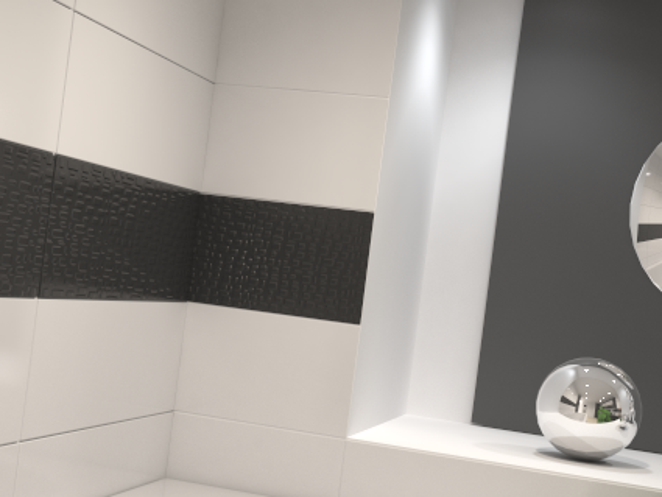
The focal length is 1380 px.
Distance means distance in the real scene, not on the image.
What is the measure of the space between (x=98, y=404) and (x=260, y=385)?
0.56 meters

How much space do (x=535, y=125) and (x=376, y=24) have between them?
2.93 feet

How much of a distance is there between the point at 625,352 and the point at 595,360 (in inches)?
20.4

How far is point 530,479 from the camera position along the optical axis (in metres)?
3.29

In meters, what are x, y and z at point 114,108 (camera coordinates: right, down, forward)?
(-0.46, -0.30, 2.89)

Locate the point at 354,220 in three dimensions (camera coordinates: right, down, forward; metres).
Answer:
(0.06, -0.07, 3.41)

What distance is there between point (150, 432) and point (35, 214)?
0.93 m

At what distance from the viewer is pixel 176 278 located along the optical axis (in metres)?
3.40

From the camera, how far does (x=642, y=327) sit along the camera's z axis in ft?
13.3

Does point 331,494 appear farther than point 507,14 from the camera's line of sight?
No

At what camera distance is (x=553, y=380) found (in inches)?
140

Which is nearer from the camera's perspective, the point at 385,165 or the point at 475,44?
the point at 385,165

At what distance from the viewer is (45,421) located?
273 centimetres

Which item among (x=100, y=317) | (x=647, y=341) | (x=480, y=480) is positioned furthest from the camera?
(x=647, y=341)

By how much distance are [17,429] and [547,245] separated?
1984 millimetres

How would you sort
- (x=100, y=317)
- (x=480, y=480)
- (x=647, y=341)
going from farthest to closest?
(x=647, y=341) → (x=480, y=480) → (x=100, y=317)

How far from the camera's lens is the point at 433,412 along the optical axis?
4198mm

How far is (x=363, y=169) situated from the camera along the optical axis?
11.2 ft

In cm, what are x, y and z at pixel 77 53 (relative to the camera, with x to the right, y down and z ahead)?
(-50, -38, 267)

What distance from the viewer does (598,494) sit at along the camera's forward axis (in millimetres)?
3253

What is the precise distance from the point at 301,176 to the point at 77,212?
82 cm

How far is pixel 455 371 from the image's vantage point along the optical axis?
4190 mm

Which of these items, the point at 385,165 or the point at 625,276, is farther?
the point at 625,276
